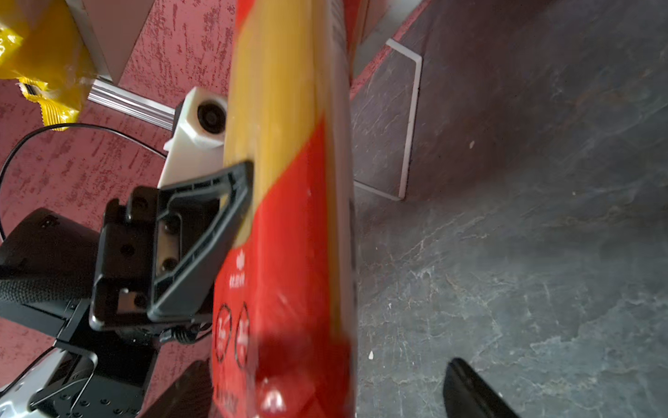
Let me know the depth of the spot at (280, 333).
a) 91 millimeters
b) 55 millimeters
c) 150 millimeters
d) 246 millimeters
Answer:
a) 91 millimeters
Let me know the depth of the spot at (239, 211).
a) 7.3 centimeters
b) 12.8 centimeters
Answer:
b) 12.8 centimeters
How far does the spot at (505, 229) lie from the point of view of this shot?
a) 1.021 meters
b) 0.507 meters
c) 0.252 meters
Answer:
c) 0.252 meters
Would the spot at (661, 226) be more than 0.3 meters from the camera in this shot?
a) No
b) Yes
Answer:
a) No
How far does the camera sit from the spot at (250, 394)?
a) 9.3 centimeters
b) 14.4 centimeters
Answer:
a) 9.3 centimeters
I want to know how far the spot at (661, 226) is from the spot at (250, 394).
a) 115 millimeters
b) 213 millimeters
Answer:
b) 213 millimeters
